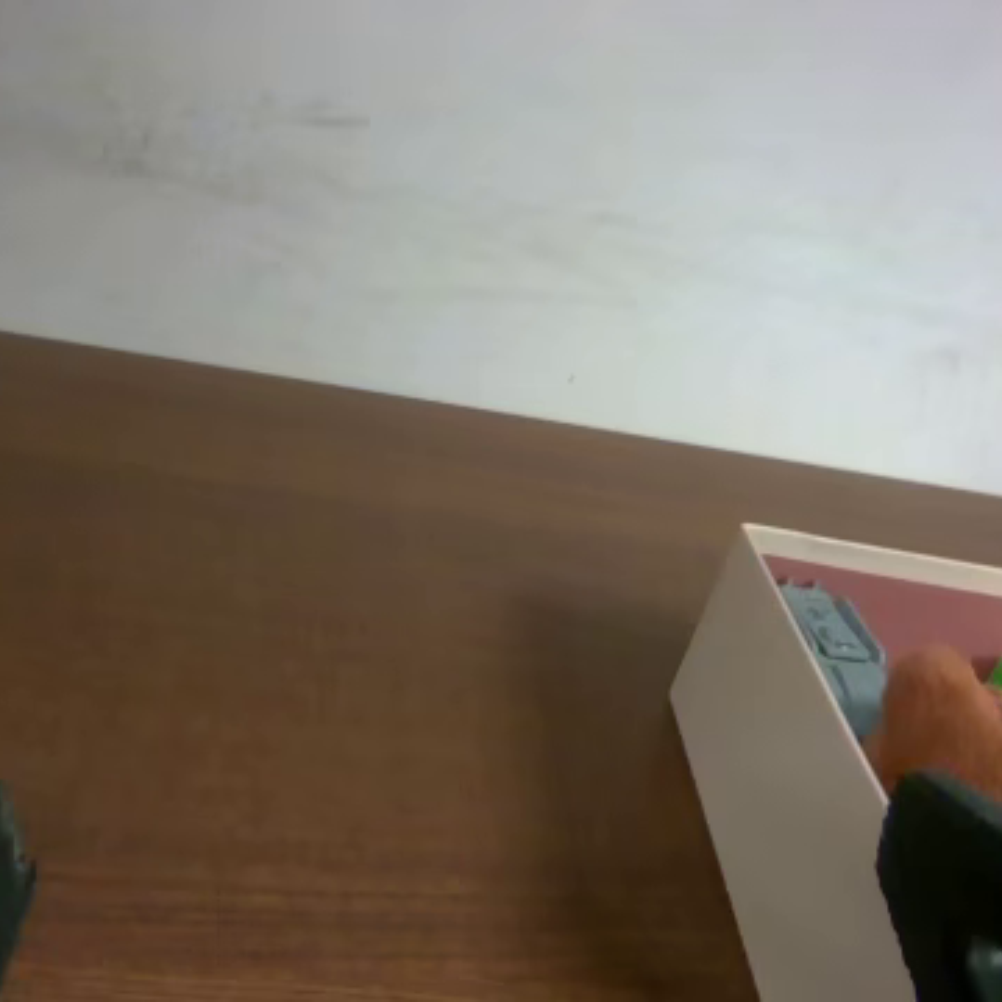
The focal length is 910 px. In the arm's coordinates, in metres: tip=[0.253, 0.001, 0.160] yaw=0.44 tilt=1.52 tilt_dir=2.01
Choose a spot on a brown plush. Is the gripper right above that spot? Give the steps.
Brown plush: pixel (956, 727)
Going straight down, the gripper lands: below the image
Offset right in the image ≈ 0.155 m
Offset up in the image ≈ 0.122 m
Image right, in the arm's axes = (cos(yaw), sin(yaw)) = (cos(0.44), sin(0.44)) = (0.905, 0.426)
Image up, in the arm's axes = (-sin(yaw), cos(yaw)) = (-0.426, 0.905)
Move = offset right × image right + offset up × image up = 0.155 × (0.905, 0.426) + 0.122 × (-0.426, 0.905) = (0.088, 0.176) m
New position = tip + move = (0.253, 0.001) + (0.088, 0.176) = (0.341, 0.177) m
Distance to move = √(0.088² + 0.176²) = 0.197 m
Lined up (within 0.02 m)? 0.197 ≥ 0.02, so no
